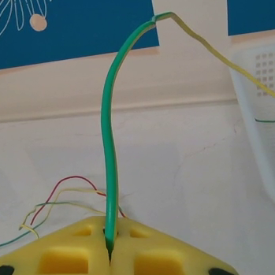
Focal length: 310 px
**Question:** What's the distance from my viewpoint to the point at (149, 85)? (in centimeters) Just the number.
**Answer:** 65.2

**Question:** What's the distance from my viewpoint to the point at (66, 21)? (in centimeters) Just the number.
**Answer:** 57.6

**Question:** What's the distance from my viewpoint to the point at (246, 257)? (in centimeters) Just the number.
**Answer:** 39.5

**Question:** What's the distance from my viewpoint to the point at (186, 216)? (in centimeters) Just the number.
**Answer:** 45.1

